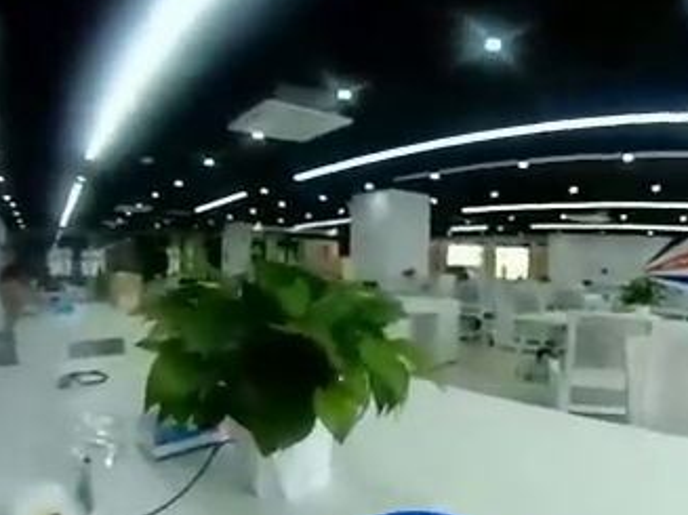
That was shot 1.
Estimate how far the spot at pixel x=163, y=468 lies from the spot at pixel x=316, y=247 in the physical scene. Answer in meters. 4.62
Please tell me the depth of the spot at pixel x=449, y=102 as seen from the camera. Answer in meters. 3.67
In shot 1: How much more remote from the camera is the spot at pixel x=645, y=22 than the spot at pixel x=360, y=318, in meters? 1.58
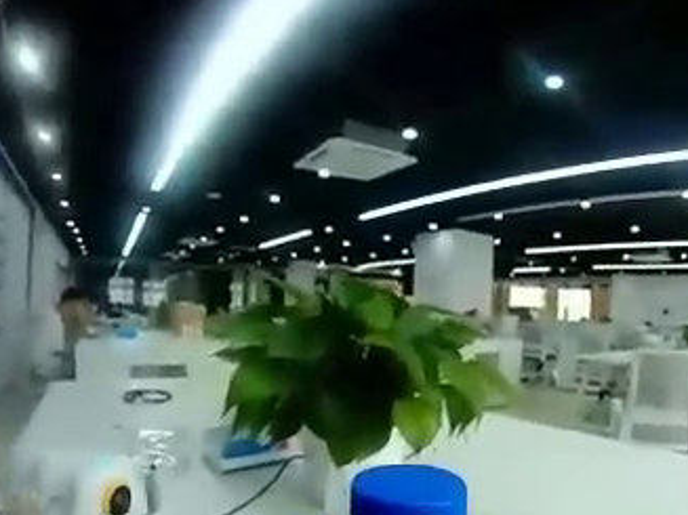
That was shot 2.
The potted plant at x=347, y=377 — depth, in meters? 0.48
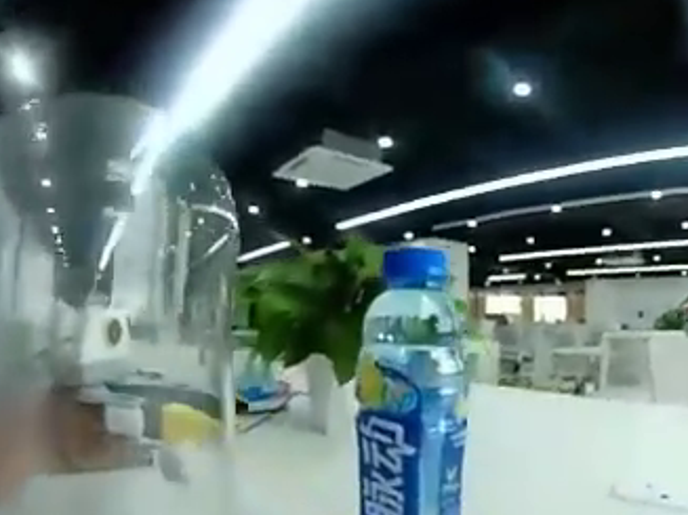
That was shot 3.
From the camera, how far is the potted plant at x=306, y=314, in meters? 0.60
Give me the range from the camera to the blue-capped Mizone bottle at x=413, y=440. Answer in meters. 0.23
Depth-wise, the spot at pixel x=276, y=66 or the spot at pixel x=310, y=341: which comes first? spot at pixel x=310, y=341
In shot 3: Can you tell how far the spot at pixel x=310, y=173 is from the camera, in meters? 4.56
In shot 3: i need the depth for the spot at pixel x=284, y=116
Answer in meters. 3.74
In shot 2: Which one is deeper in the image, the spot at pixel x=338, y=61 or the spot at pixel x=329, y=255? spot at pixel x=329, y=255
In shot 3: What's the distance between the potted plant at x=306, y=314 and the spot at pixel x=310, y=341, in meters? 0.05
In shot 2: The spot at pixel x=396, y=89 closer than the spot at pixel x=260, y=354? No.
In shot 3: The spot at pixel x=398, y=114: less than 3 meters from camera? No.
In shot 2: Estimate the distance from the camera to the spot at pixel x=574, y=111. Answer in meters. 3.03
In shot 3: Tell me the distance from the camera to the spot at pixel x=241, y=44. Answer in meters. 2.79
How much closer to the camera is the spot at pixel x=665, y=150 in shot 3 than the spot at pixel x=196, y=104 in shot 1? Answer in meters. 0.71
